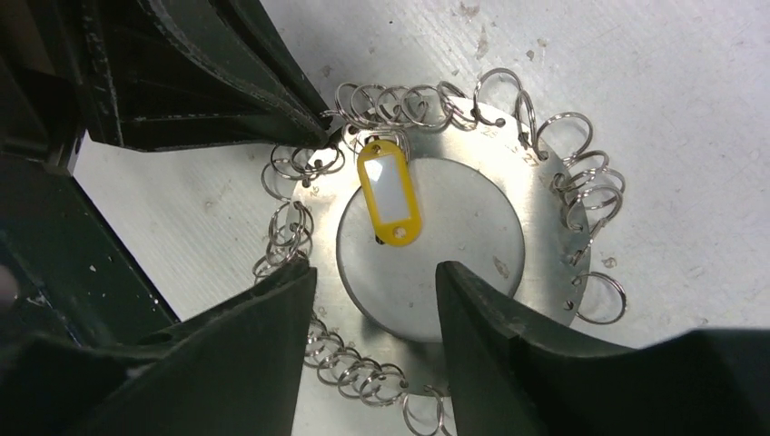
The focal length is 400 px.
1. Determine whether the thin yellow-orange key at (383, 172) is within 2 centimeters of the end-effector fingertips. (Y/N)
N
